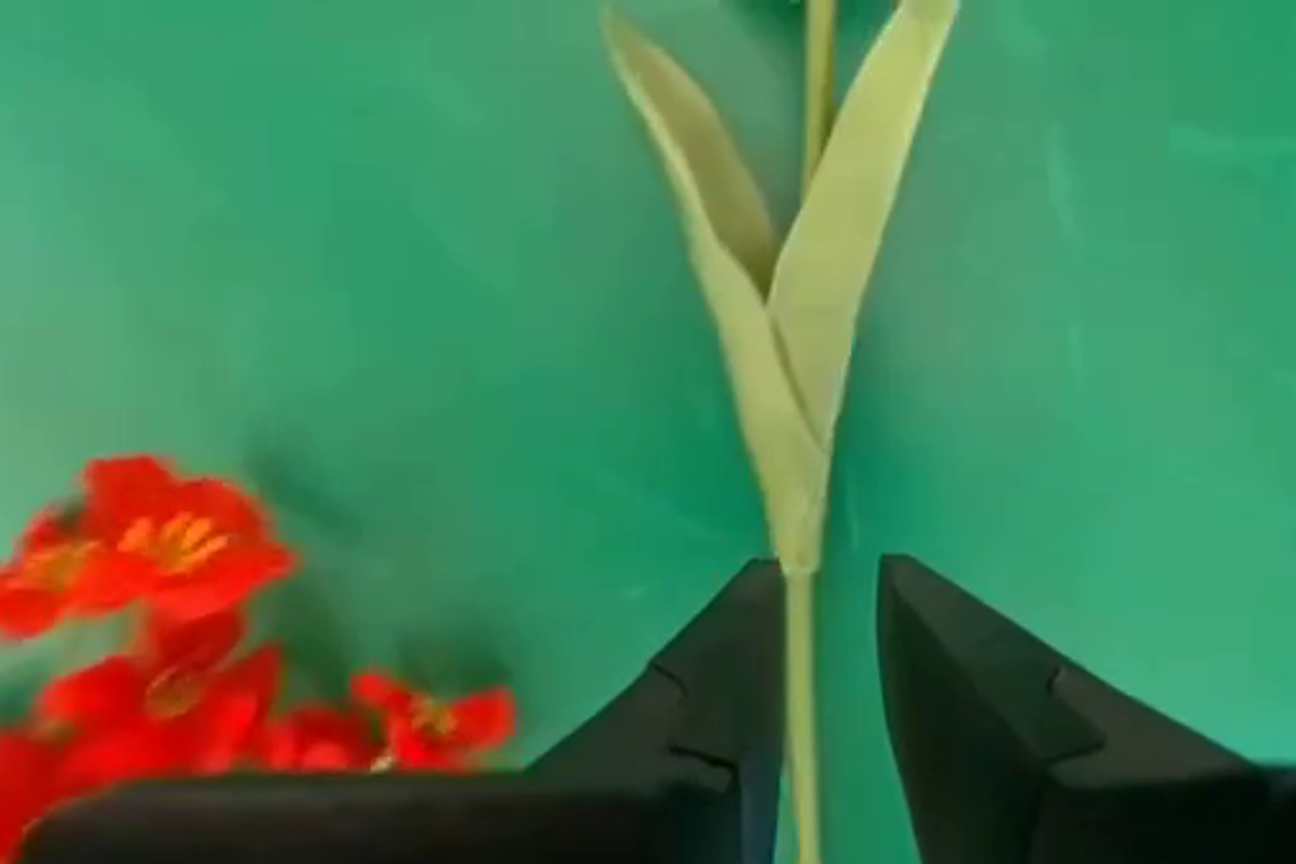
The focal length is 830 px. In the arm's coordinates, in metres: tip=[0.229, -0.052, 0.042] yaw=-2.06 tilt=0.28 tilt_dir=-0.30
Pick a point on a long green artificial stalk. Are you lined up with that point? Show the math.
Long green artificial stalk: at (786, 290)
Going straight down, the gripper lands at: (823, 525)
Offset right in the picture ≈ -0.007 m
Offset up in the picture ≈ 0.044 m
Picture right, in the arm's axes = (cos(yaw), sin(yaw)) = (cos(-2.06), sin(-2.06)) = (-0.470, -0.883)
Picture up, in the arm's axes = (-sin(yaw), cos(yaw)) = (0.883, -0.470)
Move = offset right × picture right + offset up × picture up = -0.007 × (-0.470, -0.883) + 0.044 × (0.883, -0.470) = (0.042, -0.014) m
Goal = tip + move = (0.229, -0.052) + (0.042, -0.014) = (0.271, -0.066) m
Length of the move = √(0.042² + (-0.014)²) = 0.044 m
Lined up (within 0.02 m)? 0.044 ≥ 0.02, so no
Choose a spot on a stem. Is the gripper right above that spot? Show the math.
Stem: at (814, 75)
Going straight down, the gripper lands at: (823, 525)
Offset right in the picture ≈ -0.003 m
Offset up in the picture ≈ 0.083 m
Picture right, in the arm's axes = (cos(yaw), sin(yaw)) = (cos(-2.06), sin(-2.06)) = (-0.470, -0.883)
Picture up, in the arm's axes = (-sin(yaw), cos(yaw)) = (0.883, -0.470)
Move = offset right × picture right + offset up × picture up = -0.003 × (-0.470, -0.883) + 0.083 × (0.883, -0.470) = (0.075, -0.036) m
Goal = tip + move = (0.229, -0.052) + (0.075, -0.036) = (0.304, -0.088) m
Length of the move = √(0.075² + (-0.036)²) = 0.083 m
Lined up (within 0.02 m)? 0.083 ≥ 0.02, so no
